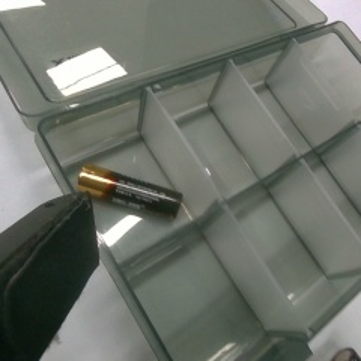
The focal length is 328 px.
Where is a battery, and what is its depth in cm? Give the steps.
Position in the image: (130, 193)
Opposite edges: (79, 178), (178, 206)
Size in the image = √((178 − 79)² + (206 − 178)²) = 103 px
Real size ≈ 4.8 cm
Distance from the camera = focal length × real size / size in the image = 328 × 4.8 / 103 = 15.3 cm
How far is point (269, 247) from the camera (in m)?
0.182
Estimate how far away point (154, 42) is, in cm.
20.9
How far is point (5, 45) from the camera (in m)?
0.178
